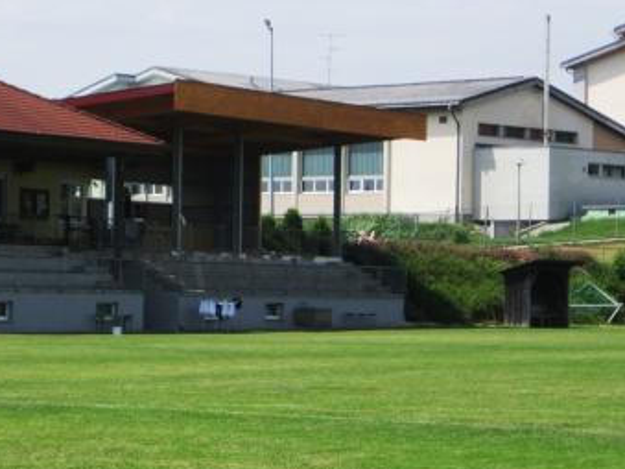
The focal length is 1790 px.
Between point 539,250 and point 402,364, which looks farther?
point 539,250

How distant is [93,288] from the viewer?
47585mm

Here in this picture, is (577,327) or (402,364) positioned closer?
(402,364)

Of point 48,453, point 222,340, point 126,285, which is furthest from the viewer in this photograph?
point 126,285

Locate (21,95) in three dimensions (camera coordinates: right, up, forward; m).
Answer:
(-8.75, 4.19, 53.50)

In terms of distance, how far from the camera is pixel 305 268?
185 feet

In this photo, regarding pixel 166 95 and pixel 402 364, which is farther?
pixel 166 95

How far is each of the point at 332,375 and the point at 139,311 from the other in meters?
24.6

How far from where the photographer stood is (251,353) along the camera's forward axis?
1270 inches

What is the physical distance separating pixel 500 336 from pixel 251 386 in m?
23.3

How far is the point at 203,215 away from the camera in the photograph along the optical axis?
65.2 metres

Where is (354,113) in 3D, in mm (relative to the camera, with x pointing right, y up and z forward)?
(1377, 3932, 58435)

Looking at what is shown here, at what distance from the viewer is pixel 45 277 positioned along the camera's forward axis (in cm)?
4701

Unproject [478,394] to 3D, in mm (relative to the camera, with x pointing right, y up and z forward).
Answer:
(1957, -1883, 21160)

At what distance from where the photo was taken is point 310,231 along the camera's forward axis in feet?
203

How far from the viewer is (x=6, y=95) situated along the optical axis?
173ft

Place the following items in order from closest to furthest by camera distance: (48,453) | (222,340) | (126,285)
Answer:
(48,453) < (222,340) < (126,285)

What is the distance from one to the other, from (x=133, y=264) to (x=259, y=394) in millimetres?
30214

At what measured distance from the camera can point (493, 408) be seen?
62.0 ft

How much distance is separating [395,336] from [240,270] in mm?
10392

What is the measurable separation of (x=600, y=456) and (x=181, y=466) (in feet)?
11.1

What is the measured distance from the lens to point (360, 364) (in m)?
28.1

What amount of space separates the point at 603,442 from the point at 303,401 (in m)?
5.04
